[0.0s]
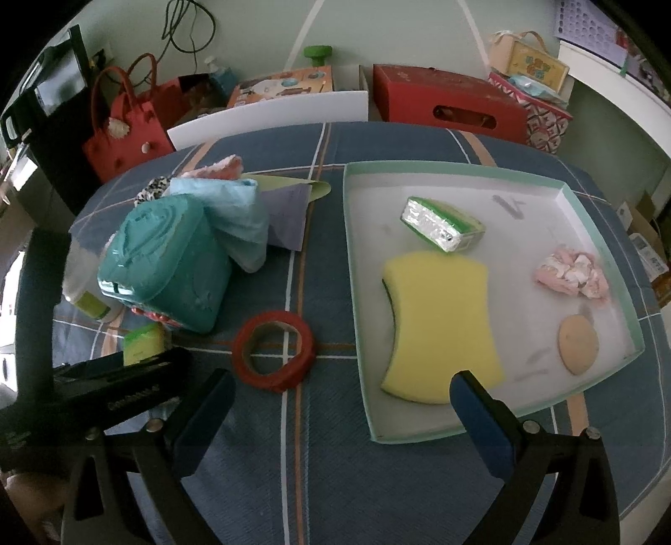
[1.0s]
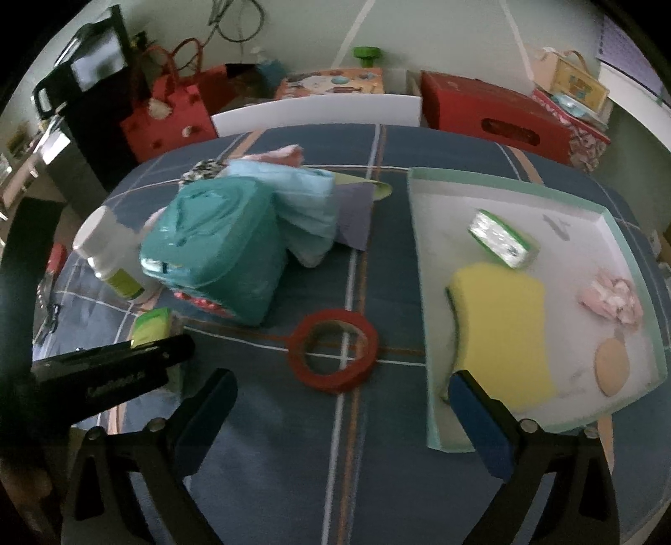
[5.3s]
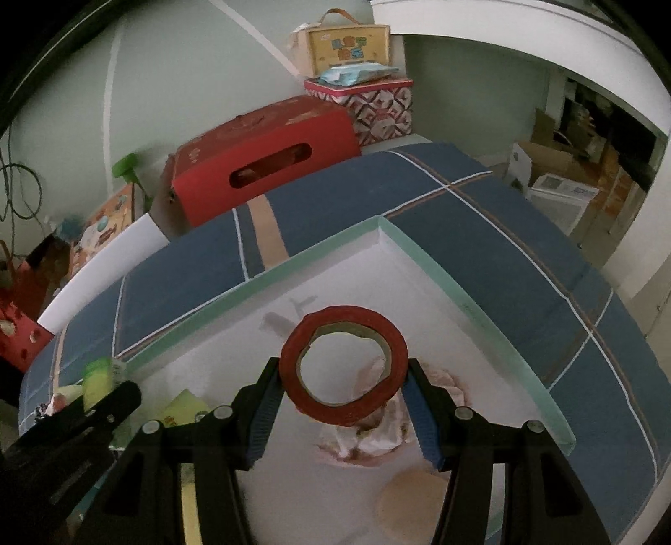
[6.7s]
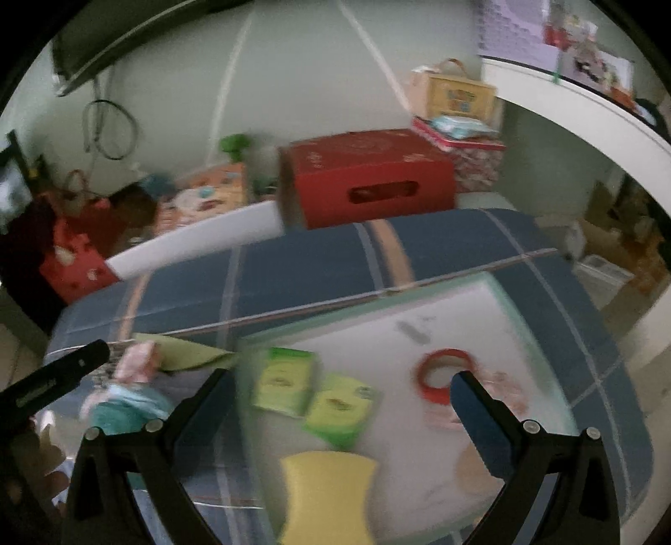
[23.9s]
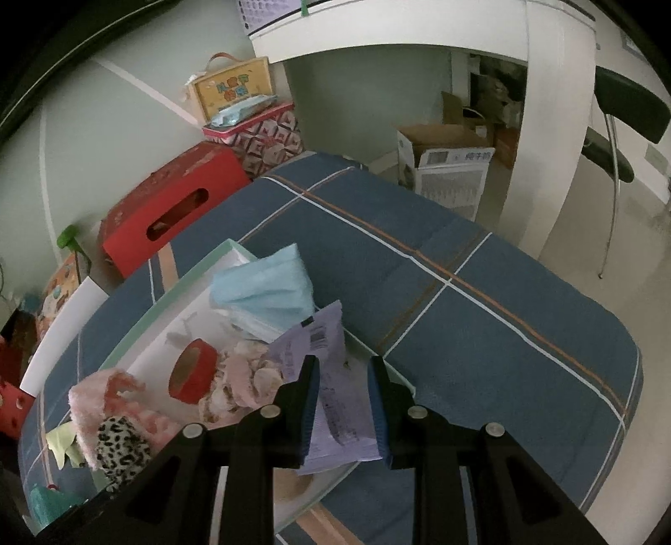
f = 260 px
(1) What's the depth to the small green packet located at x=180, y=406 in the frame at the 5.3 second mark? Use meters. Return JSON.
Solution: {"value_m": 0.147}
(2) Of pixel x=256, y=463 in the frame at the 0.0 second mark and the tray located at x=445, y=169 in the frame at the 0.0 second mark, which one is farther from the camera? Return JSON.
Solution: {"value": "tray located at x=445, y=169 in the frame at the 0.0 second mark"}
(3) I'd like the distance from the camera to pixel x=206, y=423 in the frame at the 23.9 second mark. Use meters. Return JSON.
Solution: {"value_m": 0.151}
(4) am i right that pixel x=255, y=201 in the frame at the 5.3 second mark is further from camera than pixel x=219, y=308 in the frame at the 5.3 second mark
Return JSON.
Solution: {"value": true}
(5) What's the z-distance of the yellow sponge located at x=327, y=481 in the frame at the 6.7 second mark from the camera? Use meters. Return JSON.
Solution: {"value_m": 0.162}
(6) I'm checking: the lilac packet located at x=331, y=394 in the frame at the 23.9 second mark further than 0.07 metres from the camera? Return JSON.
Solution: {"value": true}
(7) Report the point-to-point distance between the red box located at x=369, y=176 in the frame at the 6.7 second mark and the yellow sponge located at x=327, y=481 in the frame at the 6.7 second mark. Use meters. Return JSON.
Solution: {"value_m": 0.473}
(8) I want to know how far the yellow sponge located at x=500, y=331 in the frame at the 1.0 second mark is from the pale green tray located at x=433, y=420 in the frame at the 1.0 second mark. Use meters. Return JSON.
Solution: {"value_m": 0.067}
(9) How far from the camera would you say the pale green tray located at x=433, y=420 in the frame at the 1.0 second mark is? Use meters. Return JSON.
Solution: {"value_m": 0.116}
